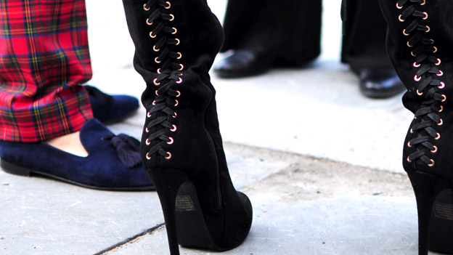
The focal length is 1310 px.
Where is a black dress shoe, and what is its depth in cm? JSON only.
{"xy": [243, 65], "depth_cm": 244.8}
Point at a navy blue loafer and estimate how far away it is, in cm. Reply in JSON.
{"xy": [111, 106], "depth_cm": 215.6}
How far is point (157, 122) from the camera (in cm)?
154.3
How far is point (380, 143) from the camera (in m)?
2.050
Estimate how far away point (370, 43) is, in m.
2.415
